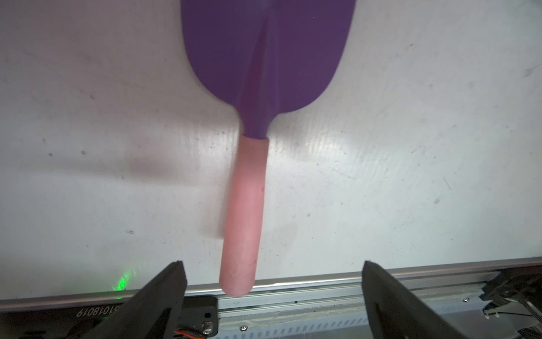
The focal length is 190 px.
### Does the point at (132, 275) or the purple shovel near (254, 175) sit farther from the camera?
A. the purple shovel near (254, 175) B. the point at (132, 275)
B. the point at (132, 275)

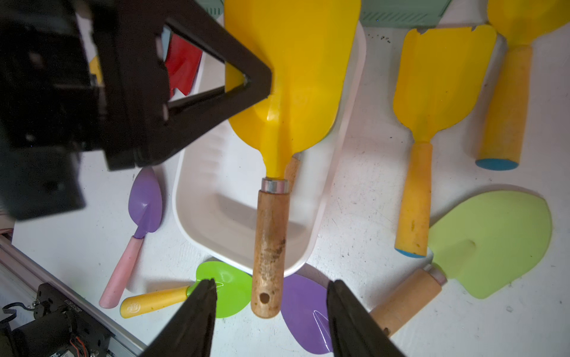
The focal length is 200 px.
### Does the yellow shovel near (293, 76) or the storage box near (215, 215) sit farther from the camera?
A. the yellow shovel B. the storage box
B. the storage box

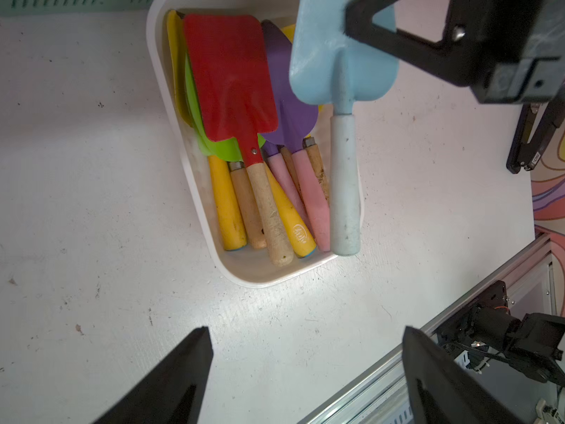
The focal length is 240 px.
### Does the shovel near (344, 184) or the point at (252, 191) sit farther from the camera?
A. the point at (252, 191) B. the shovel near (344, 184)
A. the point at (252, 191)

